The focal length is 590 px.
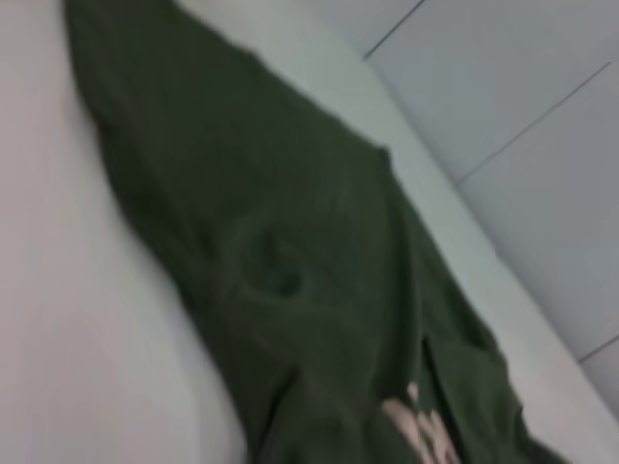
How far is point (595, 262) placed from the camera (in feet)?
3.222

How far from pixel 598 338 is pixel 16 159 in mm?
928

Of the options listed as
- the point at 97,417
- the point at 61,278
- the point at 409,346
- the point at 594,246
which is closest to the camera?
the point at 97,417

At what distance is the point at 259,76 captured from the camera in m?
0.655

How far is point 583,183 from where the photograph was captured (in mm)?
1020

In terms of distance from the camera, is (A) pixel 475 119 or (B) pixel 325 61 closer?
(B) pixel 325 61

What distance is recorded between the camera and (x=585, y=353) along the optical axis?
0.963 m

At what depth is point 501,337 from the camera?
714 millimetres

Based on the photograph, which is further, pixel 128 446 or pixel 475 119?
pixel 475 119

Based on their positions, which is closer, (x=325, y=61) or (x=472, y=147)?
(x=325, y=61)

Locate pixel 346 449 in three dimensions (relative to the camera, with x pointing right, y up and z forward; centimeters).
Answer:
(2.3, -11.3, 31.4)

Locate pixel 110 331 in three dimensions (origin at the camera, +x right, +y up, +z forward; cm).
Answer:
(-8.5, -4.2, 26.3)

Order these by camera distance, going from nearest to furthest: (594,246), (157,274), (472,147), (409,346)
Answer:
(157,274) < (409,346) < (594,246) < (472,147)

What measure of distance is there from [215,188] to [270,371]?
0.162 meters

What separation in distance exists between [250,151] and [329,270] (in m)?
0.128

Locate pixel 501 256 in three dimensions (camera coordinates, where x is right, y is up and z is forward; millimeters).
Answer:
(361, -37, 1080)

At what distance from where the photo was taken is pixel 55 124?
33.4 cm

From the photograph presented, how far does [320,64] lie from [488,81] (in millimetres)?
391

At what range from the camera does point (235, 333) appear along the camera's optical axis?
308 millimetres

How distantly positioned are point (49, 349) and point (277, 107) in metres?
0.447

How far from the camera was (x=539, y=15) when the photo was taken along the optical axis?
1.133 m

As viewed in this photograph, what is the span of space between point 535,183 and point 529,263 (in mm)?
147

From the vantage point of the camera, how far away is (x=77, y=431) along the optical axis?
0.220 meters
